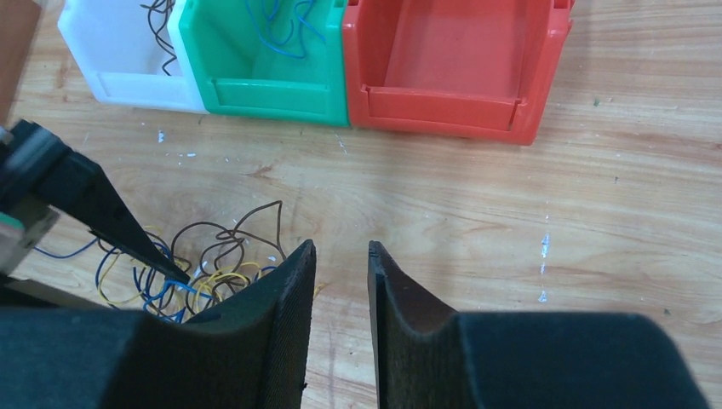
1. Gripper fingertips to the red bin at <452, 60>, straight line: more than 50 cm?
no
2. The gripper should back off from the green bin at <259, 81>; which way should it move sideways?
right
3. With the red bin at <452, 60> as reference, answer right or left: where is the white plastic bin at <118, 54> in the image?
left
